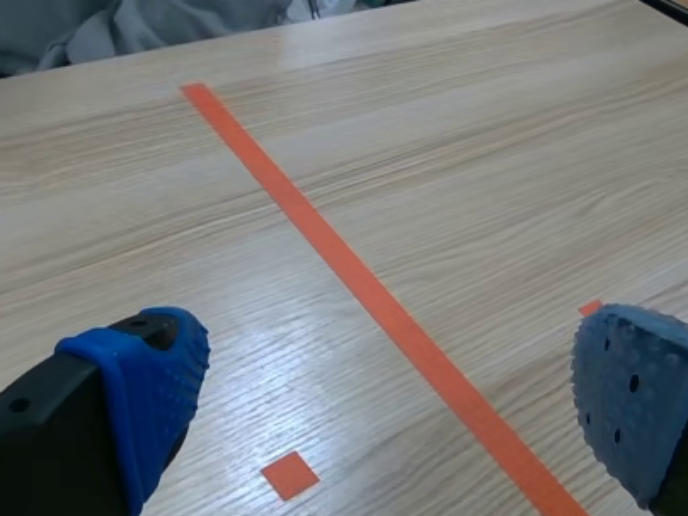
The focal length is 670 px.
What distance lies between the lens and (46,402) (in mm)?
88

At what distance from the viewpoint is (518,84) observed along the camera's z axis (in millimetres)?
604

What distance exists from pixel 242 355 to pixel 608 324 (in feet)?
0.862

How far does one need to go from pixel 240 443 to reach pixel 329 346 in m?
0.077

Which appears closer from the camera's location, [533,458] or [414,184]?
[533,458]

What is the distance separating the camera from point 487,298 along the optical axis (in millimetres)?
407

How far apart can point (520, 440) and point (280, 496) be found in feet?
0.413

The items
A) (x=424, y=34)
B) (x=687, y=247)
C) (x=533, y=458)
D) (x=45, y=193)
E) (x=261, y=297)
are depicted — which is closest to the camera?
(x=533, y=458)

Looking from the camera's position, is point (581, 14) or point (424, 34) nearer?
point (424, 34)

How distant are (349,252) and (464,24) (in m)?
0.361

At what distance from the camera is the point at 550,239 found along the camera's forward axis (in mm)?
456

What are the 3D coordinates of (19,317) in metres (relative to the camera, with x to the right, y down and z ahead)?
(-0.175, 0.032, 0.355)

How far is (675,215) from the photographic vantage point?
0.492 m

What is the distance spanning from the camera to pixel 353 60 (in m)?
0.599

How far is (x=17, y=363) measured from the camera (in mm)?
334

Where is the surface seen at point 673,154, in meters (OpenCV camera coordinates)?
(0.268, -0.084, 0.551)

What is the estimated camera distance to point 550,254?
444 millimetres

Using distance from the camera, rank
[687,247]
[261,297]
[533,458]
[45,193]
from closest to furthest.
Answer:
[533,458] → [261,297] → [45,193] → [687,247]

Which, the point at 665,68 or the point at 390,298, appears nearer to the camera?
the point at 390,298

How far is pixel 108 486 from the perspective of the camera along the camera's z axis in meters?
0.101

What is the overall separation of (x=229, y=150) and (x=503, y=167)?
0.203m

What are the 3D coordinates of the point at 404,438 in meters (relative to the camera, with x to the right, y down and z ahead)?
(0.030, 0.090, 0.328)

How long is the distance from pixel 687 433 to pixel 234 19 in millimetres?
664
